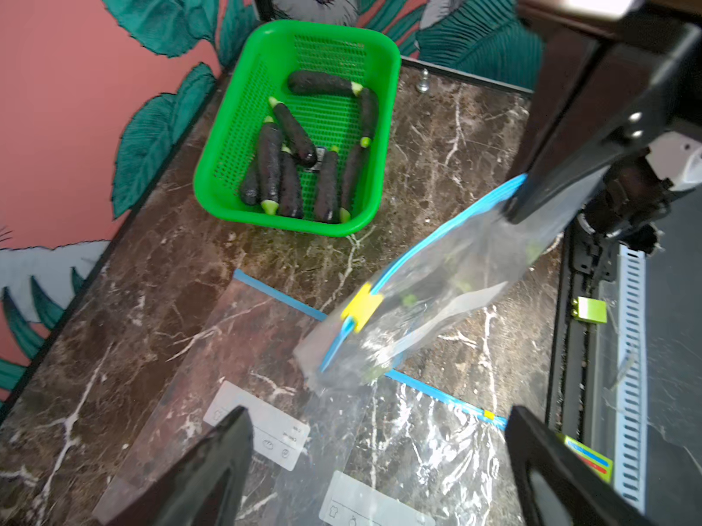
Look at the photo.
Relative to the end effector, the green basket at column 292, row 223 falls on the left.
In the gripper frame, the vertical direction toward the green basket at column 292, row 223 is down.
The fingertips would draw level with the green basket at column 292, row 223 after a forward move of 30.6 centimetres.
